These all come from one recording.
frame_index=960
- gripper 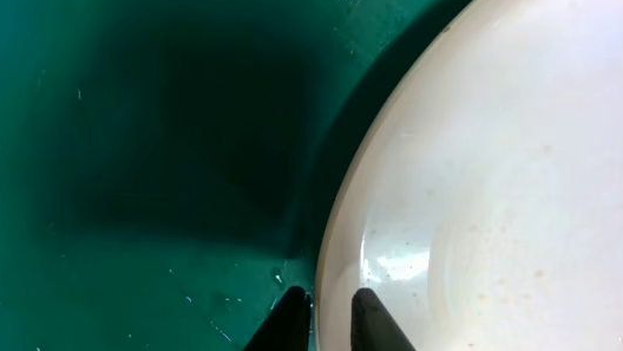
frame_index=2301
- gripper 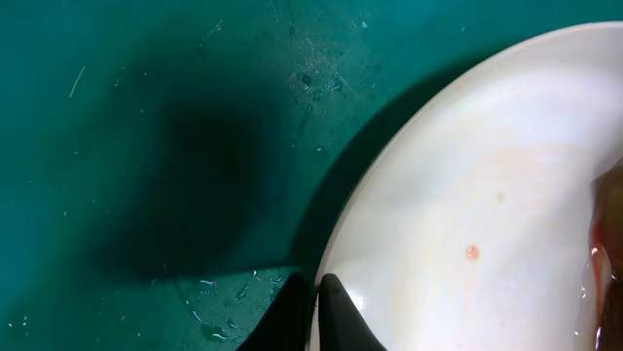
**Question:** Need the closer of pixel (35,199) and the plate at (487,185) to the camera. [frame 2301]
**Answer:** pixel (35,199)

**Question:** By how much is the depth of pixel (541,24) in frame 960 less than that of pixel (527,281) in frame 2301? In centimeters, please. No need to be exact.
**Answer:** 4 centimetres

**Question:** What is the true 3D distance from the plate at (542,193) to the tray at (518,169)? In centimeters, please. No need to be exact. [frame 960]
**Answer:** 1 centimetre

